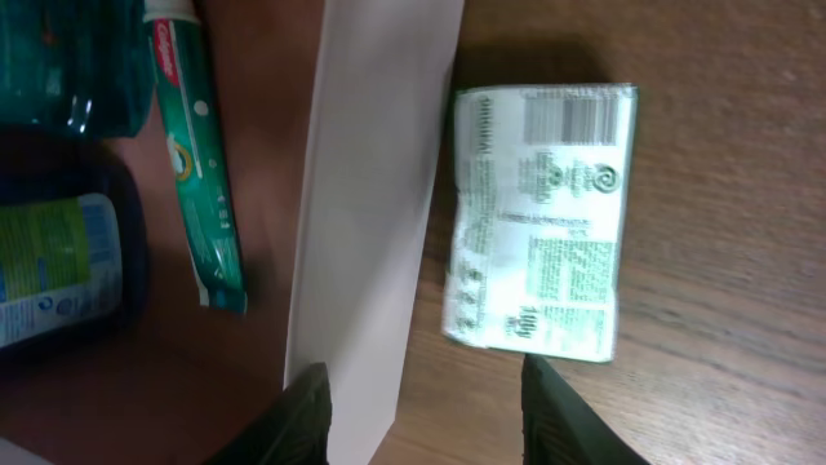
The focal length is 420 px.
Operator question: how far should I jog the arm left/right and up/down to center on the teal Listerine bottle near (75, 63) in metres?
0.130 metres left, 0.063 metres up.
Measured only along the gripper's pointing direction, how far away from the fingertips is the small toothpaste tube near (171, 20) in metres?
0.115 metres.
In this wrist-cam shot, is the small toothpaste tube near (171, 20) right of the fingers?
No.
In the wrist cam view, is the small toothpaste tube near (171, 20) up or down from where the gripper points, and by how much in metres?
0.079 metres up.
What is the projected distance from the fingertips to the teal Listerine bottle near (75, 63) along the approach direction in metres?
0.100 metres.
